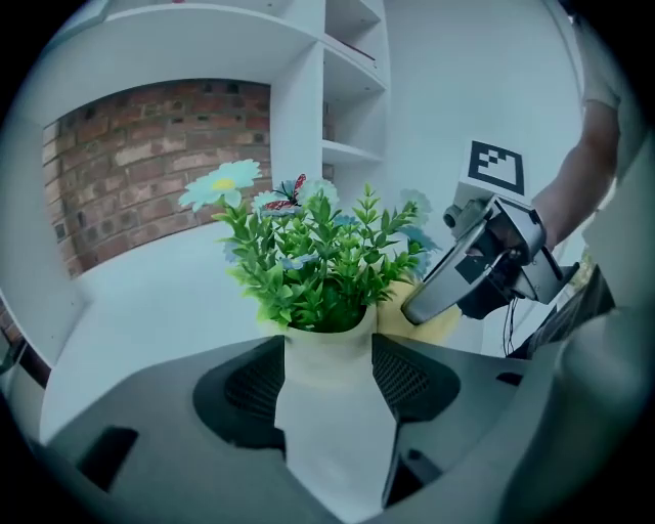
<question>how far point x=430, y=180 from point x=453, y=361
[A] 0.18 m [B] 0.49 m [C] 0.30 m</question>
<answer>[B]</answer>
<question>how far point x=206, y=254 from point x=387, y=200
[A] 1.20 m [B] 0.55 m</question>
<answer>[B]</answer>
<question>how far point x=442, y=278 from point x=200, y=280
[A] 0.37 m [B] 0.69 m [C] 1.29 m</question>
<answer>[A]</answer>
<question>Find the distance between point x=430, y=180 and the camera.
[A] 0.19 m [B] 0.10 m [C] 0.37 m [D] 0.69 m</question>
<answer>[C]</answer>
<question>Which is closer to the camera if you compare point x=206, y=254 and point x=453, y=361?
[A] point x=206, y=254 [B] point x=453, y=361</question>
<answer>[B]</answer>
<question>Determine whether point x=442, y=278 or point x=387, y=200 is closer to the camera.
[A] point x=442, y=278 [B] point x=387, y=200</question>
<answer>[A]</answer>
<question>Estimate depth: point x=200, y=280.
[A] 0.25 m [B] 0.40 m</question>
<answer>[A]</answer>
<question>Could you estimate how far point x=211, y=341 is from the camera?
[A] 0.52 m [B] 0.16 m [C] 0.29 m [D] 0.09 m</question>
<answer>[B]</answer>
